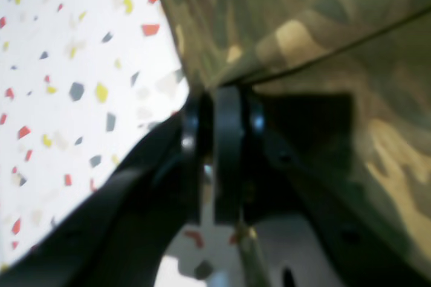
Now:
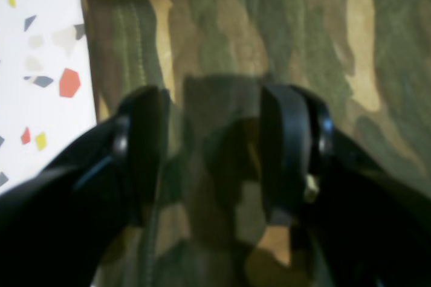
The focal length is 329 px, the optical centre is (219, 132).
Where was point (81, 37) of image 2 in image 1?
[181, 80]
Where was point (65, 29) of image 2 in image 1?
[165, 76]
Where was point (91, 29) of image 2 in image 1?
[191, 70]
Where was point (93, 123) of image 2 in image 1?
hidden
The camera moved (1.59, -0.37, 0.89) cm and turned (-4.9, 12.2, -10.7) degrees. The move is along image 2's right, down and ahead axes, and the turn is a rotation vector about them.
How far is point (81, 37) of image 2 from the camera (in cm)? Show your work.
Match in image 1: (181, 80)
Lens distortion: small
With the camera's turn undone = (181, 80) rotated by (4.9, -12.2, 10.7) degrees = (120, 34)
Disparity in x = 120 - 81 = 39 px
Pixels from centre = 120 - 219 = -99 px
Depth = (focal length * move right - pixels from centre * move ahead) / disparity = (329 * 1.59 - (-99) * 0.89) / 39 = (523.11 - (-88.11)) / 39 = 611.22 / 39 = 15.7 cm
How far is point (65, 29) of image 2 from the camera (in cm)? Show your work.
Match in image 1: (165, 76)
Lens distortion: small
With the camera's turn undone = (165, 76) rotated by (4.9, -12.2, 10.7) degrees = (103, 26)
Disparity in x = 103 - 65 = 38 px
Pixels from centre = 103 - 219 = -116 px
Depth = (focal length * move right - pixels from centre * move ahead) / disparity = (329 * 1.59 - (-116) * 0.89) / 38 = (523.11 - (-103.24)) / 38 = 626.35 / 38 = 16.5 cm
